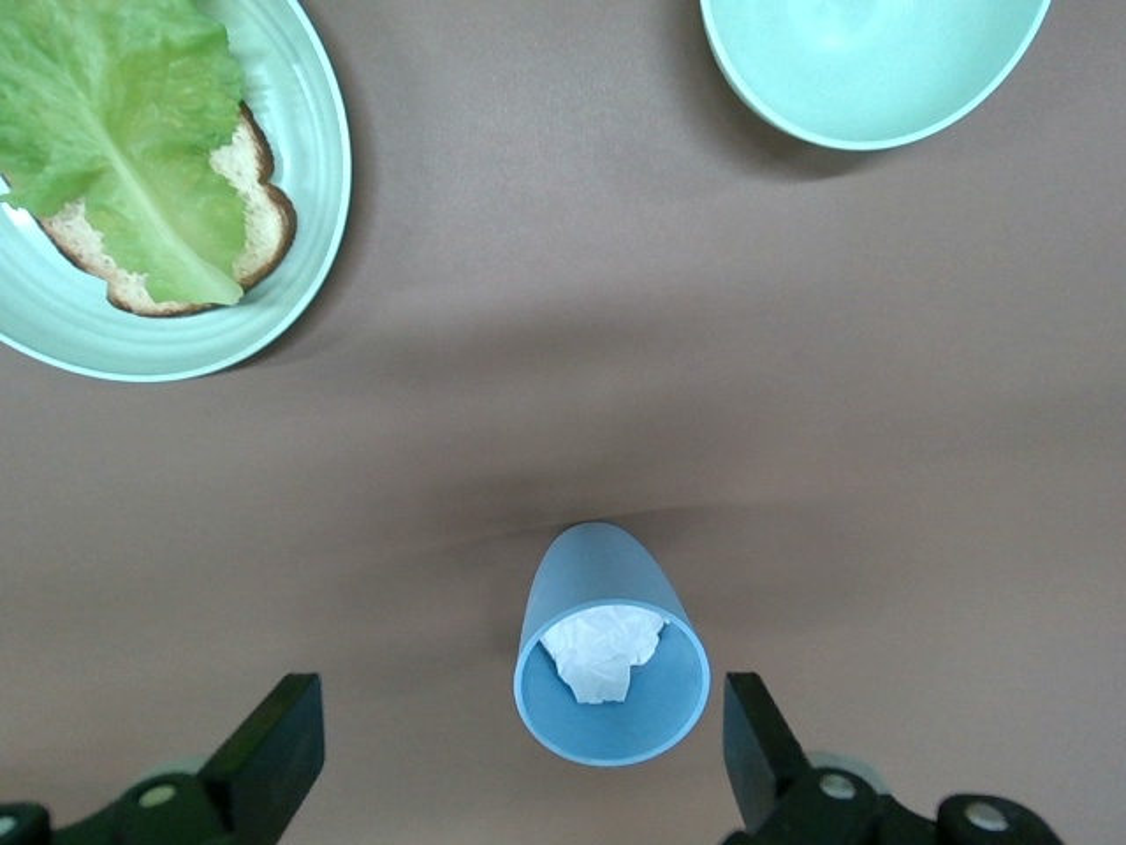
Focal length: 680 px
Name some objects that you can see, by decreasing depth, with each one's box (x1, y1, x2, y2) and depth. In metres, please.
- crumpled white paper: [542, 606, 665, 704]; 0.319 m
- light green plate: [0, 0, 352, 382]; 0.308 m
- blue plastic cup: [514, 523, 711, 766]; 0.302 m
- mint green bowl: [702, 0, 1050, 150]; 0.296 m
- bread slice: [39, 104, 297, 317]; 0.293 m
- green lettuce leaf: [0, 0, 246, 305]; 0.267 m

